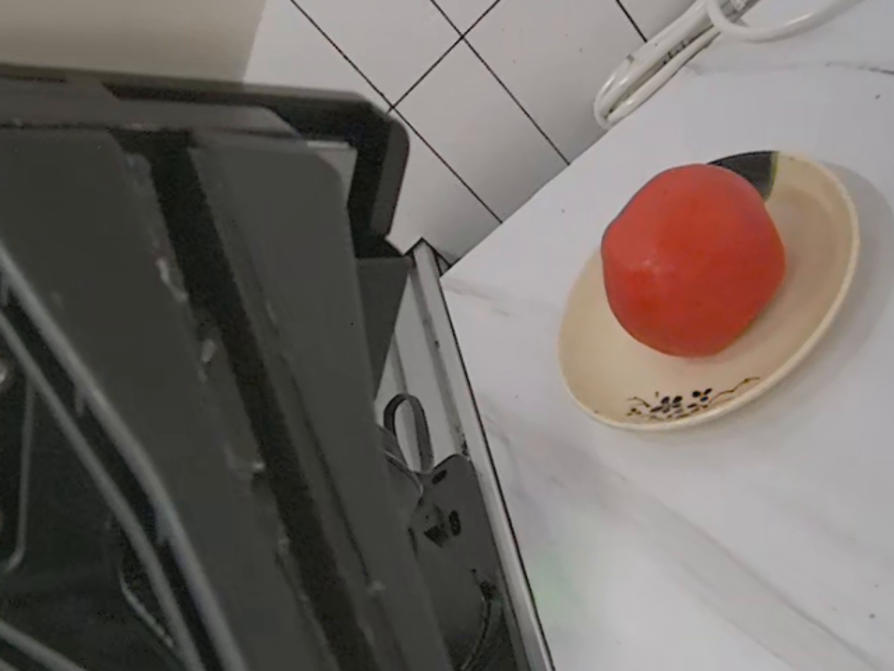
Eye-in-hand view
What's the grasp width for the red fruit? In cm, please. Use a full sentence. For the red fruit, the width is 7.3 centimetres.
